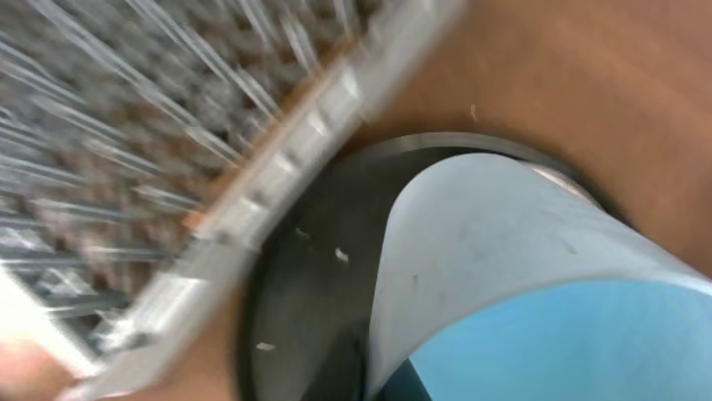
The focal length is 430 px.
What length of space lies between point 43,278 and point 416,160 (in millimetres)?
348

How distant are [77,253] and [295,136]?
23.7 centimetres

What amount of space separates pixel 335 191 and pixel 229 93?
0.133 m

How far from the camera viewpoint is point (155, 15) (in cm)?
41.0

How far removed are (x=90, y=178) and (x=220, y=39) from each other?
0.177 meters

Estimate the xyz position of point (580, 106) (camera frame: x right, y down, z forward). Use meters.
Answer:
(0.205, -0.086, 0.385)

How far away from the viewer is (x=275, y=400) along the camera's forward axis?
1.198 feet

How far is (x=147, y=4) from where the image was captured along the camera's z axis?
16.20 inches

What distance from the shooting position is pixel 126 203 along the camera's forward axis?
39.7cm

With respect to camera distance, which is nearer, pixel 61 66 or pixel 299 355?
pixel 299 355

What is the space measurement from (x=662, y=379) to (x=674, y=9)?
434 mm

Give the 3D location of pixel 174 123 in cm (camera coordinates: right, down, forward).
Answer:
(-16.8, -7.1, 39.9)

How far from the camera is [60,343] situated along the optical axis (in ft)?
1.186

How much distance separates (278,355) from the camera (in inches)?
14.58

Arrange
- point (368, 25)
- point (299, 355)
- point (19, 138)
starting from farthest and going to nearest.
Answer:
point (19, 138) > point (299, 355) > point (368, 25)

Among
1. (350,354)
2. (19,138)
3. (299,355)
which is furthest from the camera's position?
(19,138)

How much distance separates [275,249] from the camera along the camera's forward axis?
379 mm

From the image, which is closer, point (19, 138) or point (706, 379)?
point (706, 379)

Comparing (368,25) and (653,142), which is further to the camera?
(653,142)

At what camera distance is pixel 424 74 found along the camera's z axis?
40.1 centimetres

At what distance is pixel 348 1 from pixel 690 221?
0.362 metres

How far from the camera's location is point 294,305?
375mm

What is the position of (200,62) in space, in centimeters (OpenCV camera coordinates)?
(-14.5, -12.8, 40.0)
